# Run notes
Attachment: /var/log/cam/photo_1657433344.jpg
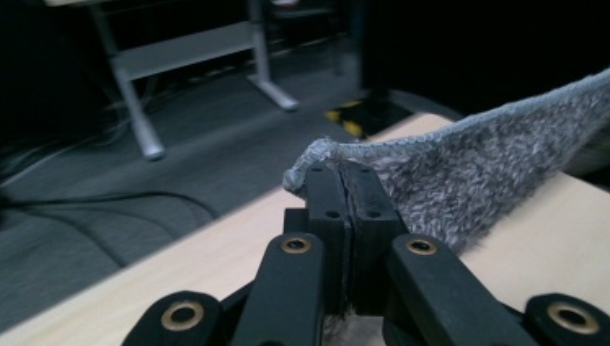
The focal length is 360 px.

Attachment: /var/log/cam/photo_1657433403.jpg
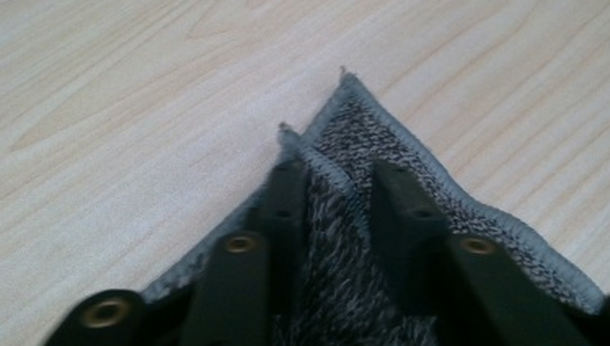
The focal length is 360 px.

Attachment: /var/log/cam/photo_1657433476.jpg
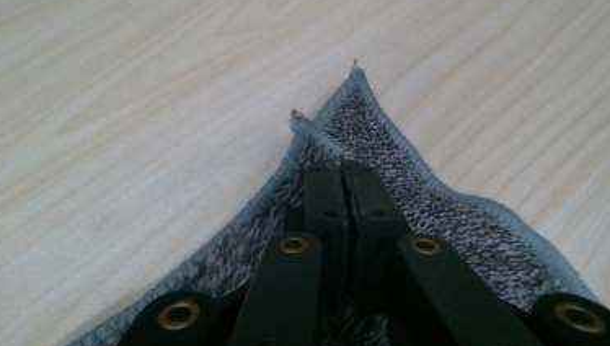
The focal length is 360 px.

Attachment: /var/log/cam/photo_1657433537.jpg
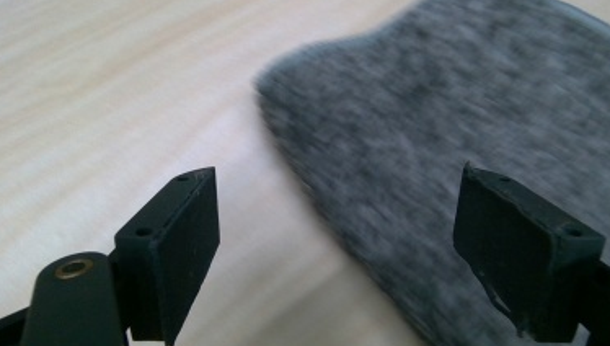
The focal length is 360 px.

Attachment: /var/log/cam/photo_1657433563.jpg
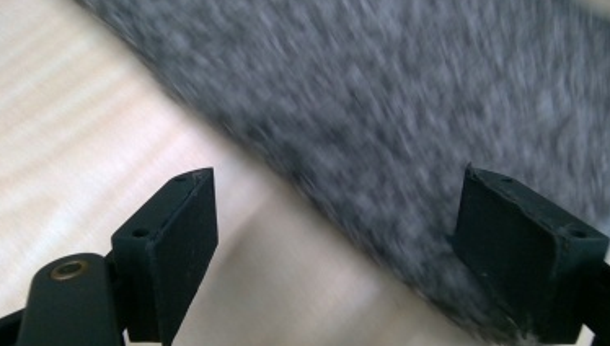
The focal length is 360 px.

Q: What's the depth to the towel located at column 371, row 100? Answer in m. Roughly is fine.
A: 0.1 m
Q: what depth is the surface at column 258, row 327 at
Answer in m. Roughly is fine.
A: 0.1 m
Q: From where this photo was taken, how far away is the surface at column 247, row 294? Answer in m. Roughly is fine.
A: 0.1 m
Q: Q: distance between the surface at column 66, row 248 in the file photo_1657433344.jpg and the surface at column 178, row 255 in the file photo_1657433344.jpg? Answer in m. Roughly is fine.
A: 1.2 m
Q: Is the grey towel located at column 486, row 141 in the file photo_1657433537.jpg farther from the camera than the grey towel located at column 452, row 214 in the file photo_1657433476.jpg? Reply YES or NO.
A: YES
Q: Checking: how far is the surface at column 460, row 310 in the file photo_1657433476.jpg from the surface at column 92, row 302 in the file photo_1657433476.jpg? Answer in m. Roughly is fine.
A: 0.1 m
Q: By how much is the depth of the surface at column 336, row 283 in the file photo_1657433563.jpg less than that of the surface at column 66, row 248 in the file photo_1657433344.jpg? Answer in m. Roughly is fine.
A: 1.2 m
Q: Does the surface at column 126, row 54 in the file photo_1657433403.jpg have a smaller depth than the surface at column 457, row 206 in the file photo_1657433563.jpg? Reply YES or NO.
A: NO
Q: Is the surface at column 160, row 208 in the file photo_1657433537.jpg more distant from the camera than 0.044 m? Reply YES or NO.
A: YES
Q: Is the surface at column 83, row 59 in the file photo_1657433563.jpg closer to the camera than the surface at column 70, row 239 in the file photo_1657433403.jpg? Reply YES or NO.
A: NO
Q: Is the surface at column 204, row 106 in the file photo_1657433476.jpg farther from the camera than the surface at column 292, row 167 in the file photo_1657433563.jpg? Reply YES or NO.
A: YES
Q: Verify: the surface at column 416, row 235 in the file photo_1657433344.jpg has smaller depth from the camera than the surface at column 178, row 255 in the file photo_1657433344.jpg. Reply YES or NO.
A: YES
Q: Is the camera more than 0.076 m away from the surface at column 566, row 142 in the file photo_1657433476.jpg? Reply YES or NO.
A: YES
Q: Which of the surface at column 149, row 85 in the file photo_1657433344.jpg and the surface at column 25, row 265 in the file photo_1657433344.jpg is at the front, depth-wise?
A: the surface at column 25, row 265 in the file photo_1657433344.jpg
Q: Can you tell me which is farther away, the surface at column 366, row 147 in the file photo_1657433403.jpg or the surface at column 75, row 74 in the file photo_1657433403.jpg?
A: the surface at column 75, row 74 in the file photo_1657433403.jpg
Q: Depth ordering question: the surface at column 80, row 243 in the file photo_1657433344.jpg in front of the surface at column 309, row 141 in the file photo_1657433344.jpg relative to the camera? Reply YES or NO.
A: YES
